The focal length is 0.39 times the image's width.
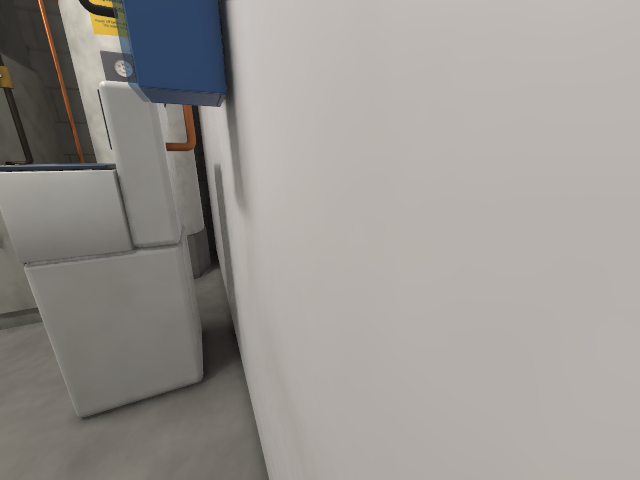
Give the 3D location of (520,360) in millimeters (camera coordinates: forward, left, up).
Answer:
(65, -49, -30)

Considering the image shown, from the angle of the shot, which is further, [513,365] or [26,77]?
[26,77]

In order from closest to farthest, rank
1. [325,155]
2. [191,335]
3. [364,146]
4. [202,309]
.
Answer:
[364,146], [325,155], [191,335], [202,309]

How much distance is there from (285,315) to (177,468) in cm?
73.0

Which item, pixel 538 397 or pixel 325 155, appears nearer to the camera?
pixel 538 397

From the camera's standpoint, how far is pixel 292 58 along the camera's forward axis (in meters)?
0.174

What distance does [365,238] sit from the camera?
4.78 inches

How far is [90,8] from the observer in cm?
33.6

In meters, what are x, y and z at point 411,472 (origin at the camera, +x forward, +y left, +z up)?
(0.112, -0.039, -0.098)

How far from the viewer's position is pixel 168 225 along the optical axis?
0.768m

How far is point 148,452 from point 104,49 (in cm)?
168.4

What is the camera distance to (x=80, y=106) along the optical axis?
172.9 cm

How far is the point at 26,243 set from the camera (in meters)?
0.651

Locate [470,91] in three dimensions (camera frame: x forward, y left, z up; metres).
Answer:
(0.068, -0.039, 0.038)

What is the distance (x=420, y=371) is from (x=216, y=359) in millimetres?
1144

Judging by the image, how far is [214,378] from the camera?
96.7 cm

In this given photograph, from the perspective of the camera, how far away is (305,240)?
7.71 inches

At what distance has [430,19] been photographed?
0.076 metres

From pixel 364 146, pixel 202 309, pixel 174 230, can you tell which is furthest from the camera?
pixel 202 309

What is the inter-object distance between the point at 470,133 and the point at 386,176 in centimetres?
3.6

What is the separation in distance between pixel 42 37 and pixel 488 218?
257.6 centimetres

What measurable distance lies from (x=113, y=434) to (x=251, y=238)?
2.708ft
